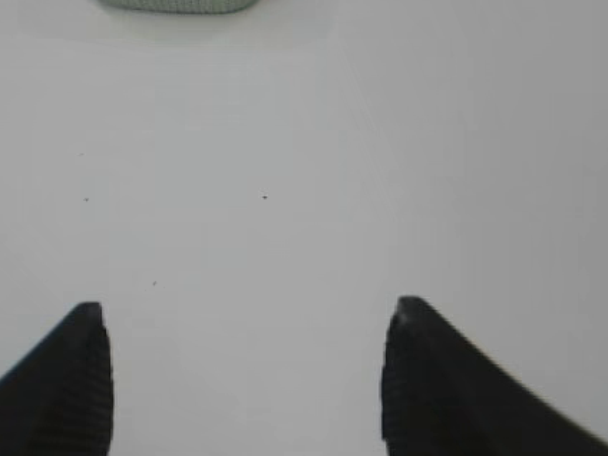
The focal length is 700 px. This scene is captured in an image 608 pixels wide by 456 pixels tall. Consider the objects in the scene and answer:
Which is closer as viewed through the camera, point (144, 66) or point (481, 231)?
point (481, 231)

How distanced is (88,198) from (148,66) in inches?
4.27

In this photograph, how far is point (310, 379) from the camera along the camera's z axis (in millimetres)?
348

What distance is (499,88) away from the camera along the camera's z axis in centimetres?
45.9

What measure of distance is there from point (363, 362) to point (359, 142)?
139 millimetres

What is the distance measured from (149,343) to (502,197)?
21.4 cm

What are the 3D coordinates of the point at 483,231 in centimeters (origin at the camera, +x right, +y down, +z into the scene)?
(9.9, 0.1, 40.0)

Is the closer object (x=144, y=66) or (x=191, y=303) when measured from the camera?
(x=191, y=303)

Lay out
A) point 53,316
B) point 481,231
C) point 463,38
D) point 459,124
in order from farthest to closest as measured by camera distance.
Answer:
point 463,38 > point 459,124 > point 481,231 > point 53,316

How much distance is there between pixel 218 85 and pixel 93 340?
0.361 m

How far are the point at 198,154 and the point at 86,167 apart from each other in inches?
2.61

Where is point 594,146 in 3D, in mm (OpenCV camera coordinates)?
(173, -49, 437)

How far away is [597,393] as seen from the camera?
13.98 inches

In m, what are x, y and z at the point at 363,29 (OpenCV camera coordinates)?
(0.041, -0.137, 0.482)

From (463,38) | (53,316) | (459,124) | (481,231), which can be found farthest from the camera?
(463,38)

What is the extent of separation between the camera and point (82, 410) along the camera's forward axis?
0.327 ft

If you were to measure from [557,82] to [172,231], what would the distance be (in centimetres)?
26.5

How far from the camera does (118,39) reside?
464 millimetres

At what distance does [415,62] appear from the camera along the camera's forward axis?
18.41 inches

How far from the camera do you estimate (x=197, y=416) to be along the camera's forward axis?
335 mm

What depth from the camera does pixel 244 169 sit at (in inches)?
16.23

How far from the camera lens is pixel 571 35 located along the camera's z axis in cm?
48.8

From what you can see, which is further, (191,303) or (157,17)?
(157,17)
